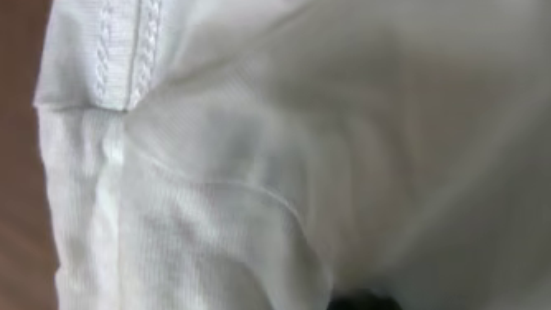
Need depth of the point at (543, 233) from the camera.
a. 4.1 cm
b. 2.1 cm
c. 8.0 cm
c
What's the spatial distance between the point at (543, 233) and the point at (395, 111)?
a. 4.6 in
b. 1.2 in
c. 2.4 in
b
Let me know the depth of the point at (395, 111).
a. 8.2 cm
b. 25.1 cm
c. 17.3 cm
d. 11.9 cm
a
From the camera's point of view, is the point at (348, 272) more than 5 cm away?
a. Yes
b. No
a
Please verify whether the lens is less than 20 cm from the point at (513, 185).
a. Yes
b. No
a
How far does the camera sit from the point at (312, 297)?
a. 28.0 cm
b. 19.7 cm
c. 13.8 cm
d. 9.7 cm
d
